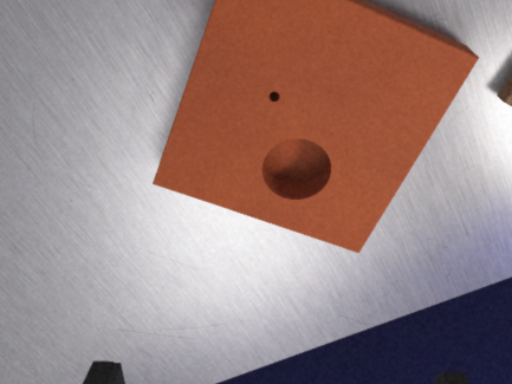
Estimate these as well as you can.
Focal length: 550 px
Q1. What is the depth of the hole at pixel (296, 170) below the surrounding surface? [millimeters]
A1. 17

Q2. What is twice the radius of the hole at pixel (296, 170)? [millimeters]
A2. 36

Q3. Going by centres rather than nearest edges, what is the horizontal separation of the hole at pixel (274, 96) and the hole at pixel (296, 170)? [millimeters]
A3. 42

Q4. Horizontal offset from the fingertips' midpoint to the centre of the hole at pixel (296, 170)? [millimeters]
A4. 27

